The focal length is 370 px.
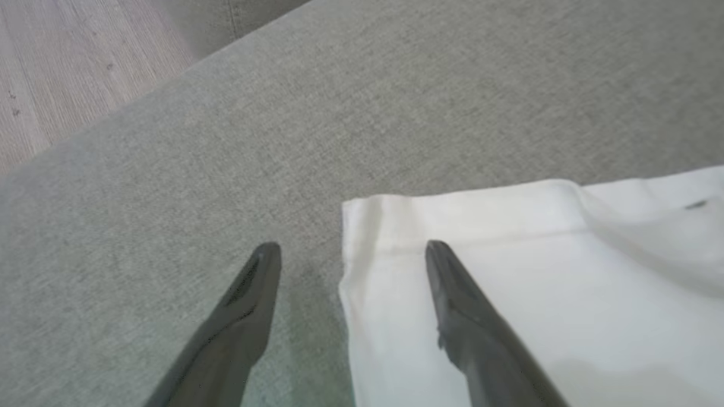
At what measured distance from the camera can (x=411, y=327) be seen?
4.03 inches

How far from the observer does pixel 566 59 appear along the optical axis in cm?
13.0

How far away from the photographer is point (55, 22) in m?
0.597

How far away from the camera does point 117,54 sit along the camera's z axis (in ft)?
1.909

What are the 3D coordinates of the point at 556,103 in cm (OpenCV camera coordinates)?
(6.3, -3.3, 12.4)

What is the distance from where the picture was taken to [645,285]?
104mm

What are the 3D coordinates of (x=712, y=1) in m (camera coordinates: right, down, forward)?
(0.130, -0.075, 0.137)

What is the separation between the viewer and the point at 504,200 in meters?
0.115

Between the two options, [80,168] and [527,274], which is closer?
[527,274]

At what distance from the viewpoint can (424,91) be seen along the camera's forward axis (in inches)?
5.17

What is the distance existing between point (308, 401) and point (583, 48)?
0.146 metres

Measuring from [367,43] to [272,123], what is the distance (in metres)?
0.048

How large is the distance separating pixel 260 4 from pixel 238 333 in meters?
0.258

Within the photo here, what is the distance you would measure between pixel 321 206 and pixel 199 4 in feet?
0.775

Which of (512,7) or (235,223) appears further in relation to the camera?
(512,7)

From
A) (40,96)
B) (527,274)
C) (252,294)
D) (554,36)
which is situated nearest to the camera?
(252,294)

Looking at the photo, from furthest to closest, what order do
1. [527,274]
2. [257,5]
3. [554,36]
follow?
[257,5] → [554,36] → [527,274]

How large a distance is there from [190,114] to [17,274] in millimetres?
82

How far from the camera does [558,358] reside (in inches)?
3.90

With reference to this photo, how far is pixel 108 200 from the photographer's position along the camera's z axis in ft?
0.422

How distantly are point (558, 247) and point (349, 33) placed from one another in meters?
0.108

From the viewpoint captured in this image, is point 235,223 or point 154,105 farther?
point 154,105

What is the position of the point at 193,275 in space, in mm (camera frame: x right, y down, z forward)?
(-53, 22, 113)
